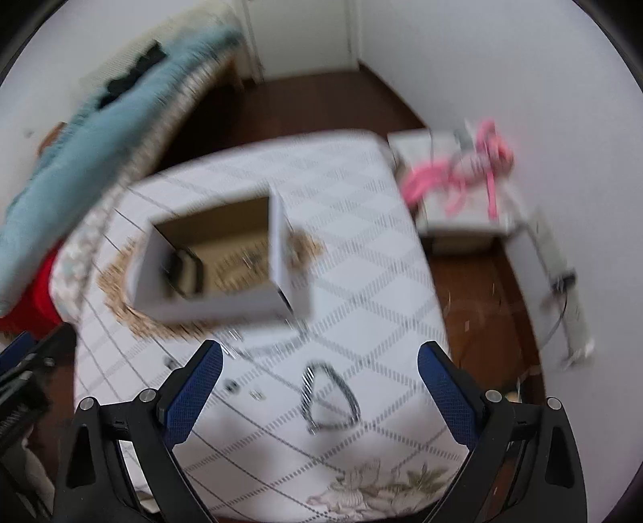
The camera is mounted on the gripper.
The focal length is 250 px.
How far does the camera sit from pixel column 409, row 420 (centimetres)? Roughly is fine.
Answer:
Its depth is about 21 cm.
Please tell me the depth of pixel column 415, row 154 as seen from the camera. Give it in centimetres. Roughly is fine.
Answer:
About 72 cm from the camera.
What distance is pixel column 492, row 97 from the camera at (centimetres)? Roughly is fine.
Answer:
Around 48 cm.
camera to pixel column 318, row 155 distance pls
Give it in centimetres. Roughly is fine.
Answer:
Close to 38 cm.
